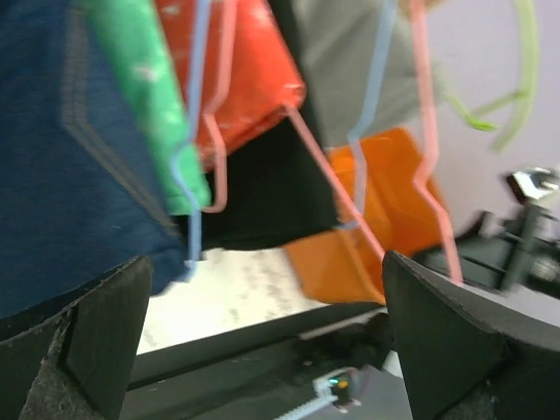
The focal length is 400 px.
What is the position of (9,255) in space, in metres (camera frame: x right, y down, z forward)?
(-0.171, 0.029, 0.247)

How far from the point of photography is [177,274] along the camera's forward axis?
25.1cm

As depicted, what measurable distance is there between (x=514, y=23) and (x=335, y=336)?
0.72 m

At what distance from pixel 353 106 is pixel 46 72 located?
342mm

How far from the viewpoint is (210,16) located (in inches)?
11.53

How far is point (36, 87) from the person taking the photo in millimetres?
208

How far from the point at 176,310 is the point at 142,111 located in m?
0.39

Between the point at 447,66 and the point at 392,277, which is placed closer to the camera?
the point at 392,277

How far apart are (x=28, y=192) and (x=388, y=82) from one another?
0.36 meters

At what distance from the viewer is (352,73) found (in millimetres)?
440

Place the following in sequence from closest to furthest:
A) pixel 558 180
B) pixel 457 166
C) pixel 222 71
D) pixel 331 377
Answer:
1. pixel 222 71
2. pixel 558 180
3. pixel 331 377
4. pixel 457 166

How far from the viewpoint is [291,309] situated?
0.73 metres

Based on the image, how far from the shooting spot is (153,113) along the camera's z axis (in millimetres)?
253

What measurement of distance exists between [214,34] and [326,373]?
619 millimetres

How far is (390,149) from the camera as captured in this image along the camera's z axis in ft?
2.98

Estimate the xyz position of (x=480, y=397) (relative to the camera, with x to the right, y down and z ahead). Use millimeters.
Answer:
(41, 38, 81)

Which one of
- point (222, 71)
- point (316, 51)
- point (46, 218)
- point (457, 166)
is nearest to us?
point (46, 218)

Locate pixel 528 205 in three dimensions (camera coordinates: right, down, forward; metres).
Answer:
(0.265, -0.004, 0.431)

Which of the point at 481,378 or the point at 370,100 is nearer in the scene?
the point at 481,378

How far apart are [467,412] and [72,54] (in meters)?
0.23

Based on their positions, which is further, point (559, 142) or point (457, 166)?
point (457, 166)

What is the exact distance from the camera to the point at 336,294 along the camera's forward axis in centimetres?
69.2

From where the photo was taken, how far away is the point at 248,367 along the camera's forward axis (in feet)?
2.05
